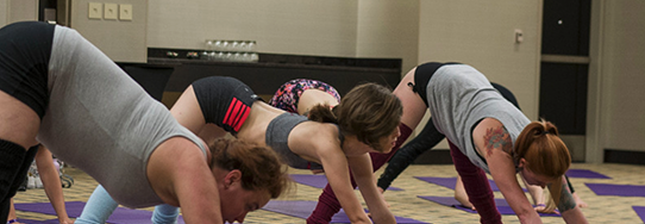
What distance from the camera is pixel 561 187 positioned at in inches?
139

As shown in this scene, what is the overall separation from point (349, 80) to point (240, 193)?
7.08 m

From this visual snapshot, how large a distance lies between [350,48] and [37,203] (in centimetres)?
547

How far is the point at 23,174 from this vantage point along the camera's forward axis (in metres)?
2.38

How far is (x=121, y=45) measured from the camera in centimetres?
787

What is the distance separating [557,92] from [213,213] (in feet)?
31.8

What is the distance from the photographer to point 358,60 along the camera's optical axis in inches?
378

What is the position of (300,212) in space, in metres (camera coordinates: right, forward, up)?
(-0.12, 5.35, -0.56)

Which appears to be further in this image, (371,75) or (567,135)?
(567,135)

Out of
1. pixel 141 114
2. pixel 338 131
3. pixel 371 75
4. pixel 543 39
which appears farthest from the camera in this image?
pixel 543 39

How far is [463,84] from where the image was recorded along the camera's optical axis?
3866mm

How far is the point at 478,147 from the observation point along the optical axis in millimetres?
3578

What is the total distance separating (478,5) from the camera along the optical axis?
10243 millimetres

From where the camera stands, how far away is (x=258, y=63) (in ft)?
27.5

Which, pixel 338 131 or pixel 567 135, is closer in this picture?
pixel 338 131

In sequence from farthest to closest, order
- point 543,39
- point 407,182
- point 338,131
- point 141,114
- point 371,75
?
point 543,39 > point 371,75 > point 407,182 > point 338,131 > point 141,114

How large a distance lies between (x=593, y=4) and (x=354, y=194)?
29.1 ft

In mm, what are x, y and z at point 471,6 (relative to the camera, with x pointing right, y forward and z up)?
(1565, 10176, 1105)

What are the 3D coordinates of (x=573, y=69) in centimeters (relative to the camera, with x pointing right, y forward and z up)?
(291, 1132, 49)

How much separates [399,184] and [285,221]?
9.31 ft

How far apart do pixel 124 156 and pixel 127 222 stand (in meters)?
2.47

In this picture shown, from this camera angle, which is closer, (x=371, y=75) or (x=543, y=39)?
(x=371, y=75)

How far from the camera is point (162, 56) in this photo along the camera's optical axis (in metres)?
8.19
